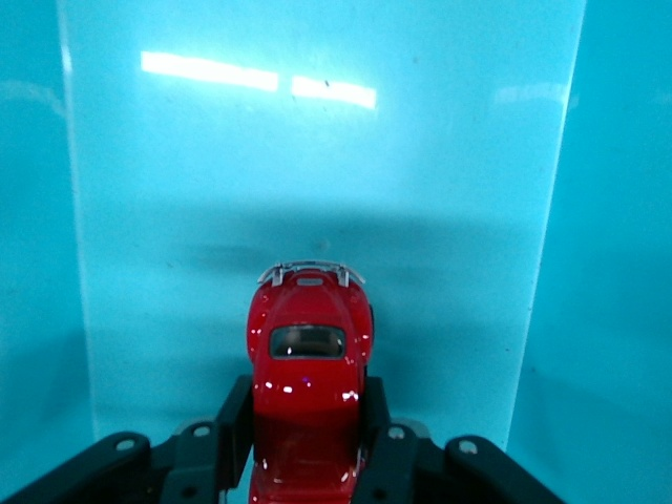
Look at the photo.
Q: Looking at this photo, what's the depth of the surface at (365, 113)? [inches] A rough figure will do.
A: 7 in
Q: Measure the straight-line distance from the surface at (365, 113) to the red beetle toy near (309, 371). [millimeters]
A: 110 mm
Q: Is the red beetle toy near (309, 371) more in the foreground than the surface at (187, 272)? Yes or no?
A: yes
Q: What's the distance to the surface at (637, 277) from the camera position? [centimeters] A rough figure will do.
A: 14 cm
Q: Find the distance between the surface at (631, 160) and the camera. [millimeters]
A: 147 mm
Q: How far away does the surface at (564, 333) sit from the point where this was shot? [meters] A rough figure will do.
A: 0.18 m
